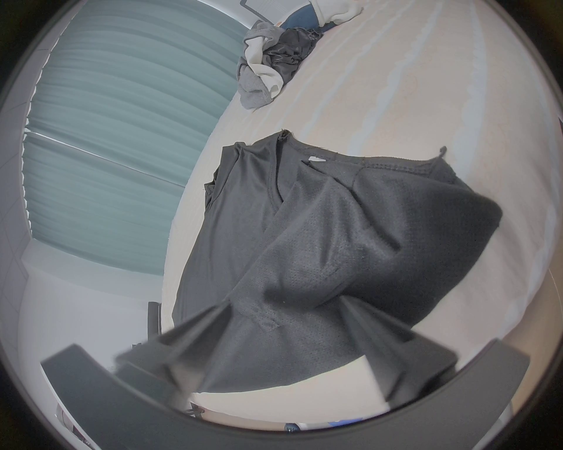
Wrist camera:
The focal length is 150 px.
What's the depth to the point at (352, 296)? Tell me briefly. 3.3 inches or so.
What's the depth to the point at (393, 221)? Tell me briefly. 3.0 inches or so.
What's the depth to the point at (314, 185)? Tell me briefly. 4.7 inches or so.
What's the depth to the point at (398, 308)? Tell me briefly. 2.4 inches or so.
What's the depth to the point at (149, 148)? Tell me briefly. 41.3 inches or so.
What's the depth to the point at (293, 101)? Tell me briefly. 8.0 inches or so.
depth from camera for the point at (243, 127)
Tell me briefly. Approximately 13.8 inches.
